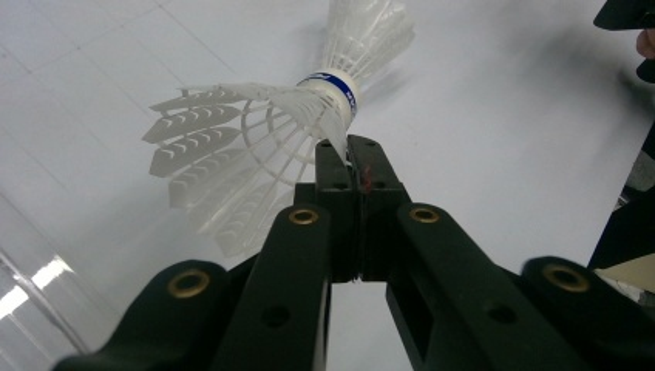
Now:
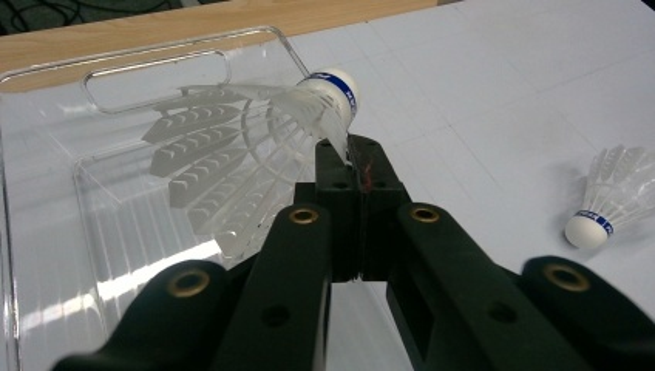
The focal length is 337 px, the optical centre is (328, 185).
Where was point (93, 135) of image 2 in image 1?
out of view
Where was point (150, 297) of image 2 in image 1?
on the gripper
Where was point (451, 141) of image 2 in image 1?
[164, 26]
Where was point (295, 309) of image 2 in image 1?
on the gripper
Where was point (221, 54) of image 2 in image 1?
out of view
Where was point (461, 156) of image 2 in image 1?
[178, 44]
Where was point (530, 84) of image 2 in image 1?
out of view
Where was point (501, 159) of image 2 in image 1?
[234, 36]
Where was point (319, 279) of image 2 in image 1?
on the gripper
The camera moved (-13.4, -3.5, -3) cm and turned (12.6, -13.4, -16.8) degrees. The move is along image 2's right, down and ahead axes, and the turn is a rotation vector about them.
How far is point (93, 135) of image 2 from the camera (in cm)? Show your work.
Same point in image 1: out of view, so can't triangulate
Depth ≈ 24.7 cm
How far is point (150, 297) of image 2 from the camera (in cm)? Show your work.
Same point in image 1: it moves with the camera, so can't triangulate
Depth ≈ 5.7 cm
